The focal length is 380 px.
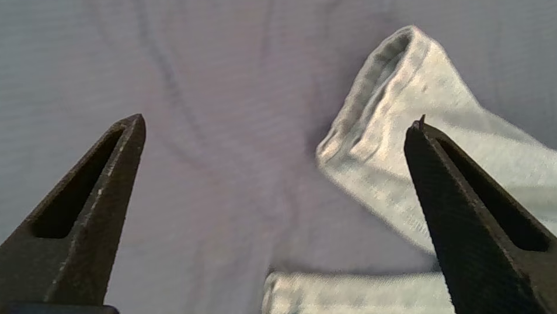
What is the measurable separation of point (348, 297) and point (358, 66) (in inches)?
7.40

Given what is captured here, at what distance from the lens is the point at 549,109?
403mm

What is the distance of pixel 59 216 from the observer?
0.081 meters

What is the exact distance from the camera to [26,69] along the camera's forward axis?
0.261m

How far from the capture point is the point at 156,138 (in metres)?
0.272

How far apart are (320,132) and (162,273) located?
160mm

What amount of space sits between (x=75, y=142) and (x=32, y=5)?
4.38 inches

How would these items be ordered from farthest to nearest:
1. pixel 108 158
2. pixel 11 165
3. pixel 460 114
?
pixel 460 114
pixel 11 165
pixel 108 158

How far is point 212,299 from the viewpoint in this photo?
262mm

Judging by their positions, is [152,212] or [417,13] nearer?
[152,212]

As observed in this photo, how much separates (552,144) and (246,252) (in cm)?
32.6

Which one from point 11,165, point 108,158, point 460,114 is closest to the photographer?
point 108,158

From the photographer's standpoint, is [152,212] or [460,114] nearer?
[152,212]

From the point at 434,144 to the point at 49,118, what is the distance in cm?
26.0

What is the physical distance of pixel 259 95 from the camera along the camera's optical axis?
30.2 centimetres

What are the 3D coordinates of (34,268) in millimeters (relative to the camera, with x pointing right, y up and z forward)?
(-44, -20, 66)

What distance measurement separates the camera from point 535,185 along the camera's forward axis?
1.159 feet

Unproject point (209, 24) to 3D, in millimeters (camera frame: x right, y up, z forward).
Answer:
(-56, 107, 300)

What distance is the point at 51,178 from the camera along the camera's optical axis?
257 millimetres

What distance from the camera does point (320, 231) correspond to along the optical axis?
29.6cm

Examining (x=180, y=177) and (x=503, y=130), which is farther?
(x=503, y=130)

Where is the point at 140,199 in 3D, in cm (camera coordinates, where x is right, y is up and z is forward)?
(-9.6, -2.9, 25.8)

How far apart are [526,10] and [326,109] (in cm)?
26.5
